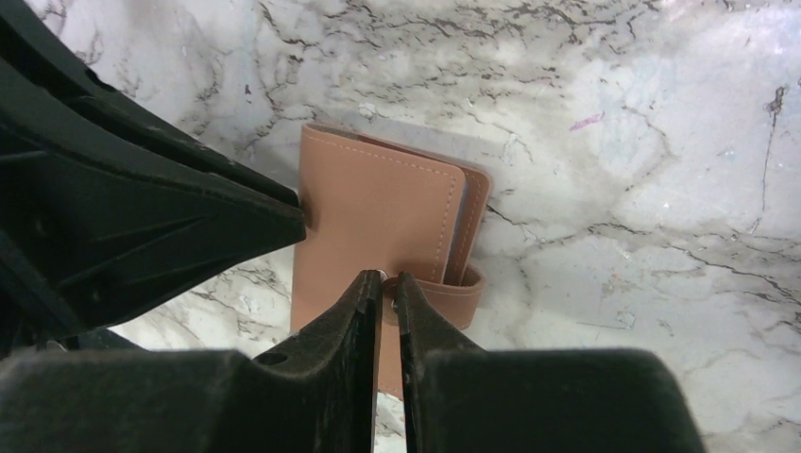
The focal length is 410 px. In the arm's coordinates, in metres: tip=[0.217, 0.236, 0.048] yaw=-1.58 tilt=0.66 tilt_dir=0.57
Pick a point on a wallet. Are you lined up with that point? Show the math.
Wallet: pixel (393, 202)
Spot straight below the gripper: (422, 248)
Offset right in the image ≈ -0.002 m
Offset up in the image ≈ 0.026 m
Image right, in the arm's axes = (cos(yaw), sin(yaw)) = (cos(-1.58), sin(-1.58)) = (-0.009, -1.000)
Image up, in the arm's axes = (-sin(yaw), cos(yaw)) = (1.000, -0.009)
Move = offset right × image right + offset up × image up = -0.002 × (-0.009, -1.000) + 0.026 × (1.000, -0.009) = (0.026, 0.002) m
Goal = tip + move = (0.217, 0.236) + (0.026, 0.002) = (0.243, 0.238) m
Distance to move = √(0.026² + 0.002²) = 0.026 m
Lined up (within 0.02 m)? 0.026 ≥ 0.02, so no
